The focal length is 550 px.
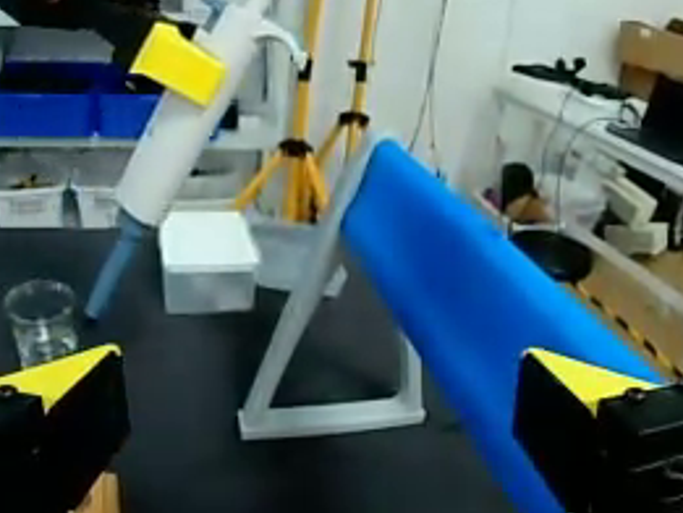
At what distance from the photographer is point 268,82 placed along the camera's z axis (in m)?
2.229

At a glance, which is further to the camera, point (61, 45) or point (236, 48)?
point (61, 45)

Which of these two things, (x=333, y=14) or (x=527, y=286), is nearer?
(x=527, y=286)

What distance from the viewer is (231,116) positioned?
1.928m

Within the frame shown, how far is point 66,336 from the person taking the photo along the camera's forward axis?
17.58 inches

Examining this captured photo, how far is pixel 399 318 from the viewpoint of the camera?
0.282 m

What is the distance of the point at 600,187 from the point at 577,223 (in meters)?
0.277

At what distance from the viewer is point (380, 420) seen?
48.2 cm

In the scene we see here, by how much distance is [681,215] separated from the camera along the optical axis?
268.8 centimetres

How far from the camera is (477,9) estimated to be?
250.8 cm

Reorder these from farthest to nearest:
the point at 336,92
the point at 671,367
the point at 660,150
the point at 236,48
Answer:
the point at 336,92, the point at 671,367, the point at 660,150, the point at 236,48

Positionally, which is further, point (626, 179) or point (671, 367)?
point (626, 179)

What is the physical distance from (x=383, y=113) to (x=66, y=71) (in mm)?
1475

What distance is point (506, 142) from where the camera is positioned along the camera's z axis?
9.296ft

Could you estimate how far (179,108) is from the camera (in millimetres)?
255

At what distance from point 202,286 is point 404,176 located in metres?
0.341

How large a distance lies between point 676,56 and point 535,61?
3.013 feet

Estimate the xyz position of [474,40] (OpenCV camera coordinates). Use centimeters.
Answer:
(68.8, -107.5, 258.8)

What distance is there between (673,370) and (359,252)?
2001 mm

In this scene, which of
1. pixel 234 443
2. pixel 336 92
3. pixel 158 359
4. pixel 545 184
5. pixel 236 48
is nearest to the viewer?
pixel 236 48

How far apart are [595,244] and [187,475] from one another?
237.8 cm

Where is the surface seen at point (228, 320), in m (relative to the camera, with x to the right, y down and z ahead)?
(-0.123, 0.073, 0.600)

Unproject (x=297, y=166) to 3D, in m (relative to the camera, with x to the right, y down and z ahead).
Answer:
(-0.154, -0.312, 1.895)
